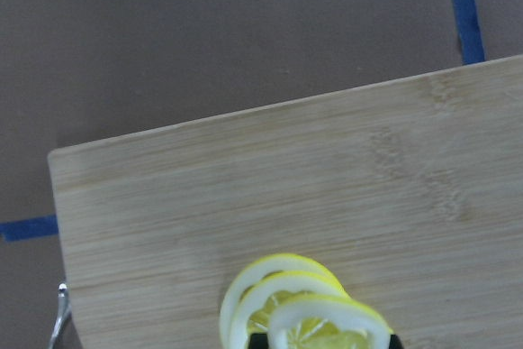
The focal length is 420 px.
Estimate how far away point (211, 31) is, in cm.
22.1
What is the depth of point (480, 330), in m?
0.19
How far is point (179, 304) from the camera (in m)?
0.20
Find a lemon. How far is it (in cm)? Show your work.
Position in the image: (311, 321)
Opposite edges: (269, 321), (384, 321)
Size in pixels = 384 - 269 = 115 px
Physical size ~ 3.9 cm
Distance = focal length * physical size / size in pixels = 420 * 3.9 / 115 = 14.2 cm
